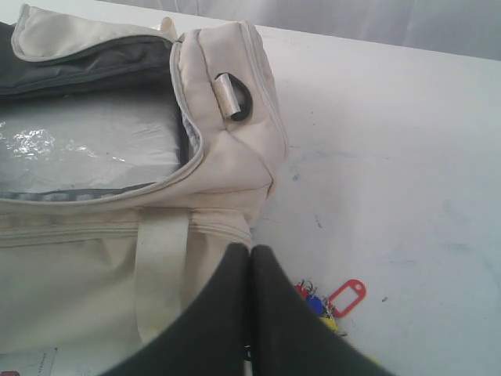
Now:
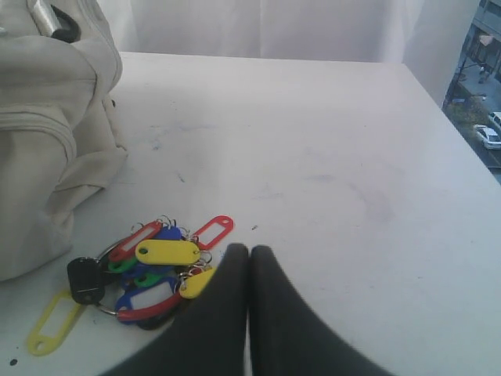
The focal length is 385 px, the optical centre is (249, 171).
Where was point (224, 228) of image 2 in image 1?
[357, 295]
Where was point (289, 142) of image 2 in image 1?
[429, 189]
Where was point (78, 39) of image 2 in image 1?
[251, 115]
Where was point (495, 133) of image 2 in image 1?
out of view
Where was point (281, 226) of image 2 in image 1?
[411, 305]
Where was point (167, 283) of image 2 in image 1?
hidden
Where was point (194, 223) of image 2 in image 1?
[330, 284]
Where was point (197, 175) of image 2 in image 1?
[334, 221]
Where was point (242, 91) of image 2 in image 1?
[384, 102]
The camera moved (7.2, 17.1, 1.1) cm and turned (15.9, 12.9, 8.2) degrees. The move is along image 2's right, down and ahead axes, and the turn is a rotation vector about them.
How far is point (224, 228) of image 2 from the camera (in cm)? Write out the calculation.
In image 1: (357, 295)
Lens distortion: small
Without the rotation = (357, 295) rotated by (-15.9, -12.9, -8.2) degrees = (301, 406)
Parallax in y = 406 - 228 = 178 px
Pixels from centre = 406 - 171 = 235 px
Depth = (focal length * move down - pixels from centre * move ahead) / parallax = (385 * 17.1 - 235 * 1.1) / 178 = (6583.5 - 258.5) / 178 = 6325 / 178 = 35.5 cm
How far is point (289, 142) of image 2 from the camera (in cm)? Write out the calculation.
In image 1: (429, 189)
Lens distortion: small
Without the rotation = (429, 189) rotated by (-15.9, -12.9, -8.2) degrees = (345, 275)
Parallax in y = 275 - 142 = 133 px
Pixels from centre = 275 - 171 = 104 px
Depth = (focal length * move down - pixels from centre * move ahead) / parallax = (385 * 17.1 - 104 * 1.1) / 133 = (6583.5 - 114.4) / 133 = 6469.1 / 133 = 48.6 cm
